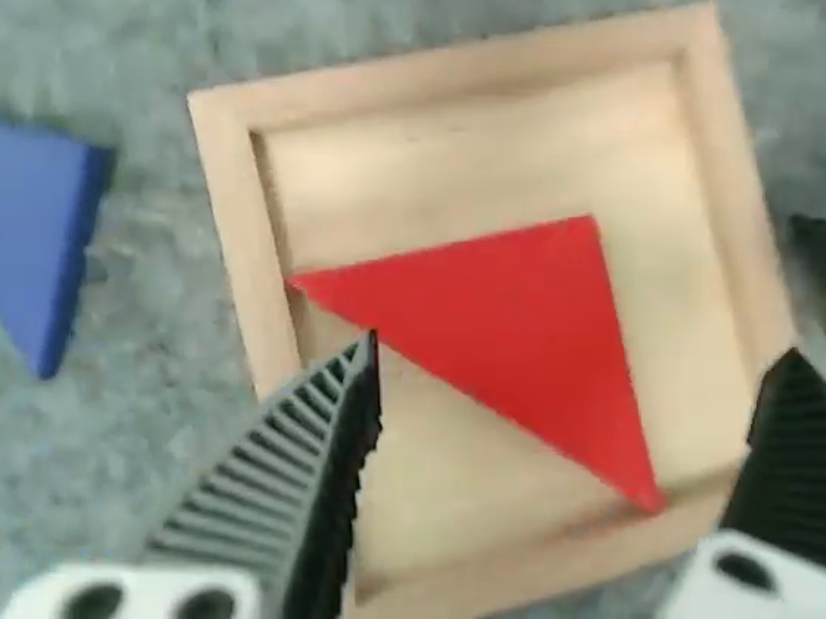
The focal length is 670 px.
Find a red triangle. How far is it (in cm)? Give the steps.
Pixel: (525, 322)
Endpoints: (474, 398), (588, 216)
Size in the image = √((588 - 474)² + (398 - 216)²) = 215 px
True size ≈ 4.7 cm
Depth = focal length · true size / size in the image = 670 · 4.7 / 215 = 14.6 cm
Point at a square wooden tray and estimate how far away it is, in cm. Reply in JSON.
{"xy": [449, 56], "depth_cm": 14.6}
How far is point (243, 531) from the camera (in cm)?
8.0
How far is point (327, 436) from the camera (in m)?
0.096
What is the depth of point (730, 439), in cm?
15.8
